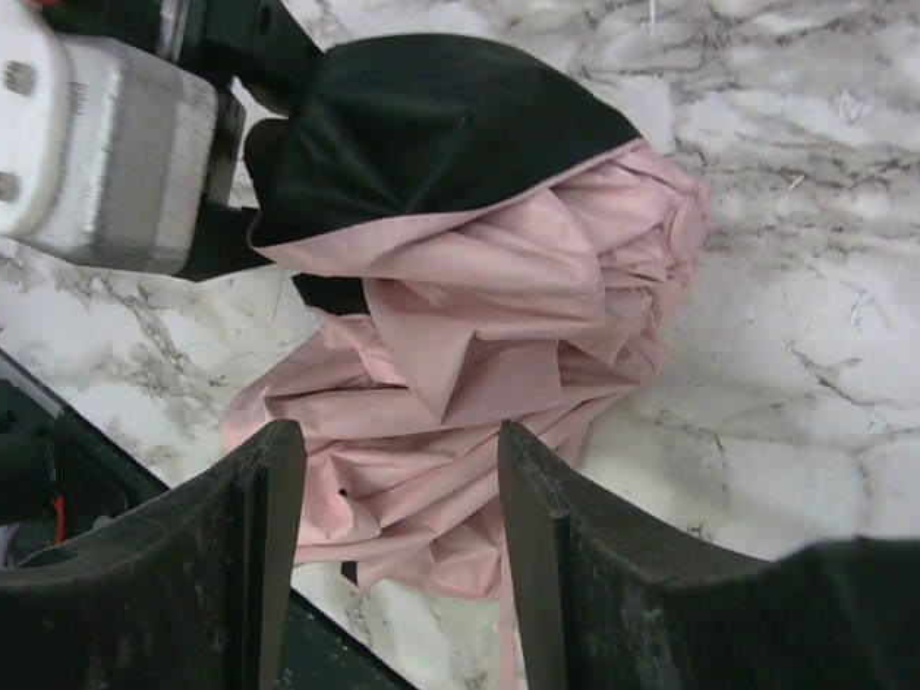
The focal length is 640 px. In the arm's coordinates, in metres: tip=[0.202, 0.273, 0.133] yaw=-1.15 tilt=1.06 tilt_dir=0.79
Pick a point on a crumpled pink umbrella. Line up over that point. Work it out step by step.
Crumpled pink umbrella: pixel (485, 337)
Where the gripper would land: (576, 420)
Offset right in the picture ≈ 0.009 m (measured in the arm's xy plane; from this camera angle, the point appears left of the landing spot)
Offset up in the picture ≈ 0.025 m
Picture right, in the arm's axes = (cos(yaw), sin(yaw)) = (cos(-1.15), sin(-1.15)) = (0.408, -0.913)
Picture up, in the arm's axes = (-sin(yaw), cos(yaw)) = (0.913, 0.408)
Move = offset right × picture right + offset up × picture up = 0.009 × (0.408, -0.913) + 0.025 × (0.913, 0.408) = (0.026, 0.002) m
Goal = tip + move = (0.202, 0.273) + (0.026, 0.002) = (0.228, 0.275) m
Distance to move = √(0.026² + 0.002²) = 0.026 m
Lined up to begin with (within 0.02 m)? 0.026 ≥ 0.02, so no
